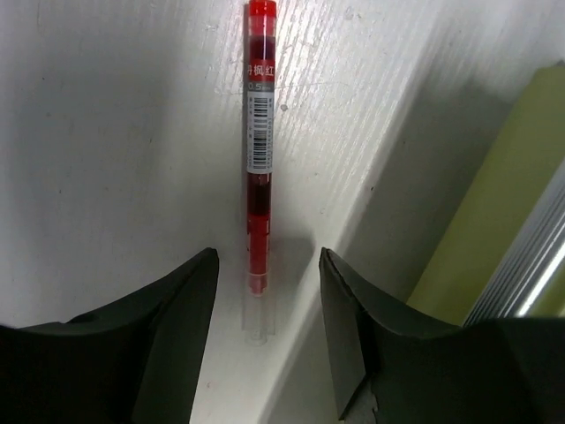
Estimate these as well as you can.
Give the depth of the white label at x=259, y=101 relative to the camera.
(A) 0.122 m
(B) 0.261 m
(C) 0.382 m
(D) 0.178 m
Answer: A
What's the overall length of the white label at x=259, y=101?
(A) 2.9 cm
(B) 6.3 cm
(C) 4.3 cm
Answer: A
